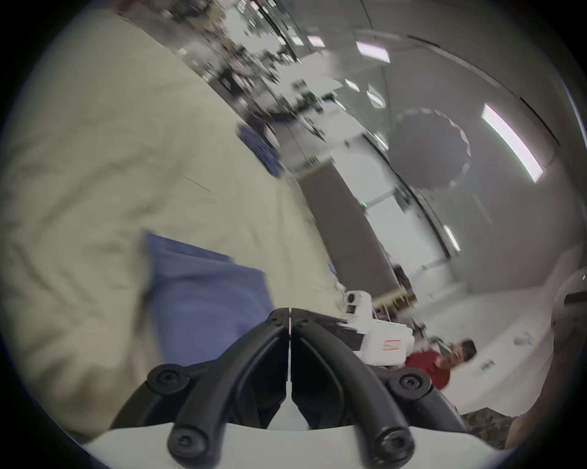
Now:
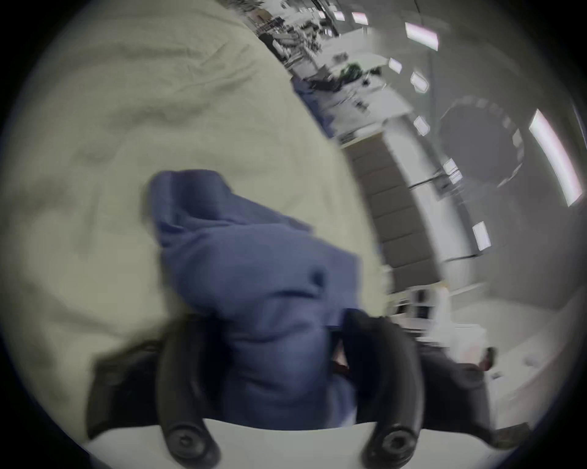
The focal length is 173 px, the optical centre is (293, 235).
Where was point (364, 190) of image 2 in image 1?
[318, 215]
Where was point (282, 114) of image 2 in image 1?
[225, 173]
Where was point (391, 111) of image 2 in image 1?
[347, 134]
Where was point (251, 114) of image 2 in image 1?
[197, 188]
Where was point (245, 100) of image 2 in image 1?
[193, 177]
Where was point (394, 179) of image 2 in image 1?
[344, 202]
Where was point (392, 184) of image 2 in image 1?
[342, 206]
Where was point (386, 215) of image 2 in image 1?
[339, 235]
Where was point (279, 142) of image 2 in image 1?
[218, 202]
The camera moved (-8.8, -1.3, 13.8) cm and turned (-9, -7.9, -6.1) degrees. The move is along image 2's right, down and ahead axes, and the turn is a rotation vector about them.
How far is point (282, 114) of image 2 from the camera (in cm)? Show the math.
Same point in image 1: (225, 173)
Lens distortion: too large to triangulate
Estimated depth ~ 30.5 cm
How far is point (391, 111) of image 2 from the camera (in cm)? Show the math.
Same point in image 1: (347, 134)
Lens distortion: too large to triangulate
Estimated depth ~ 208.6 cm
